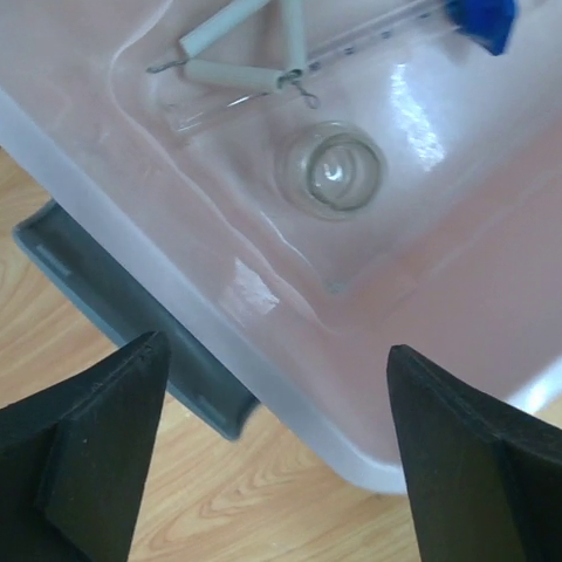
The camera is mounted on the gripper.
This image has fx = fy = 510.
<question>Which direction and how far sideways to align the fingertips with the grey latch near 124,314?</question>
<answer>Should be 5.0 centimetres to the left.</answer>
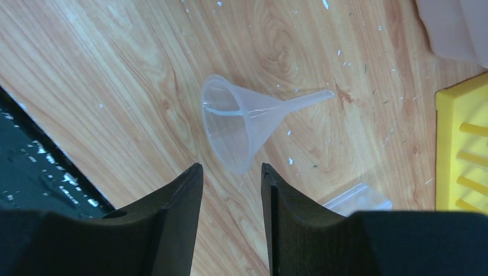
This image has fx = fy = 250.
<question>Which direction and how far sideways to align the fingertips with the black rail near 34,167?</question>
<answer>Should be 13.0 centimetres to the left.</answer>
